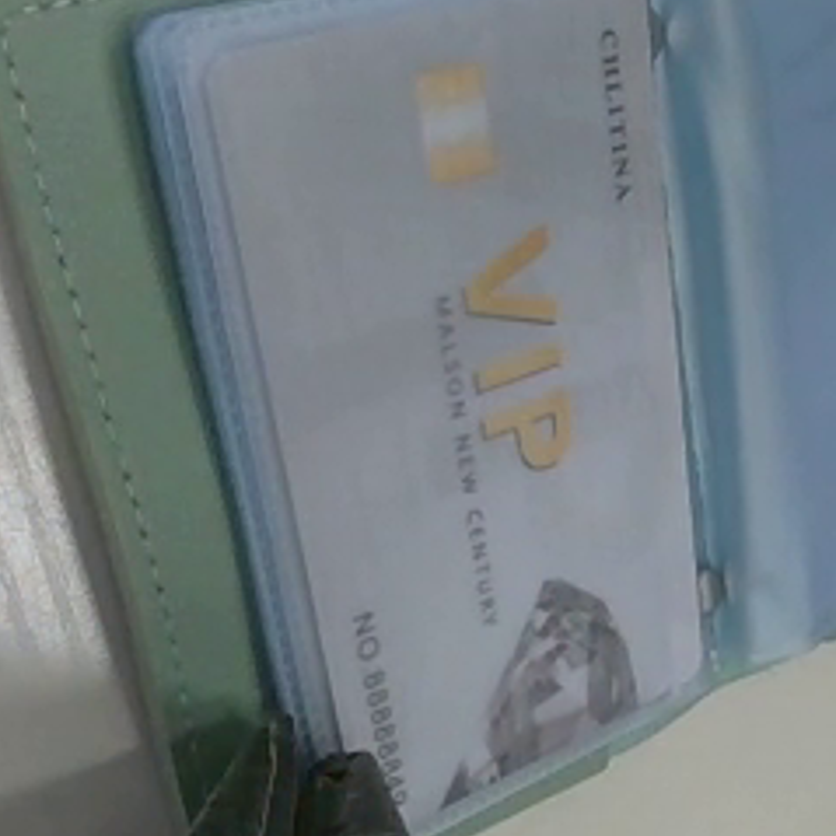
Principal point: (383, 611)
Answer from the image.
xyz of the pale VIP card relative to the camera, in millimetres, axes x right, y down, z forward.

(6, -44, 138)

